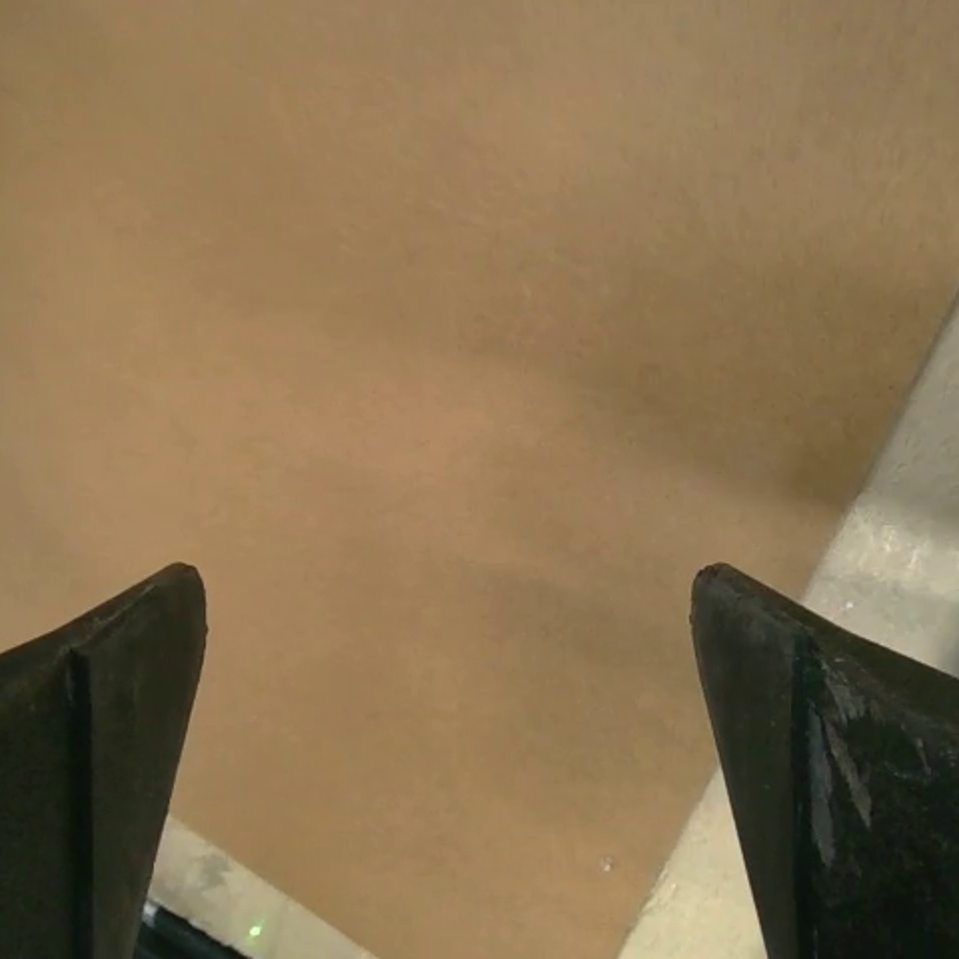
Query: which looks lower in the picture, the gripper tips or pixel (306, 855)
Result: pixel (306, 855)
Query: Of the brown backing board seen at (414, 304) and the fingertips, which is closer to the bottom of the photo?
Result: the fingertips
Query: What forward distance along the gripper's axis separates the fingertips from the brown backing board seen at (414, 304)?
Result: approx. 0.074 m
